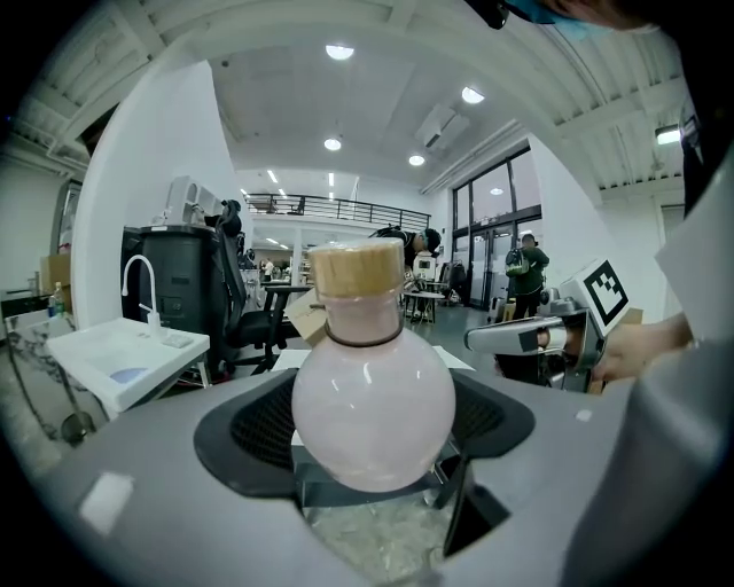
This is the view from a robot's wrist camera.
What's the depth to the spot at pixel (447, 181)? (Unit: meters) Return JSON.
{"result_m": 5.34}

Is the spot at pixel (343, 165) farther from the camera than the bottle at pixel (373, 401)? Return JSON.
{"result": true}

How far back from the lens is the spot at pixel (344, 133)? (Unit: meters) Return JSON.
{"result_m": 4.25}

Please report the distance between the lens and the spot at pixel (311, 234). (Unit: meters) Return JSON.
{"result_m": 5.56}

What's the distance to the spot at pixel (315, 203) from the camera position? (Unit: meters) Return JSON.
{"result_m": 5.65}

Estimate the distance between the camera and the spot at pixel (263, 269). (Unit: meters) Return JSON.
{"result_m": 5.49}

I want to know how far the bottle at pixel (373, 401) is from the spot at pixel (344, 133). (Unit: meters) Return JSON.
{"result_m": 6.45}

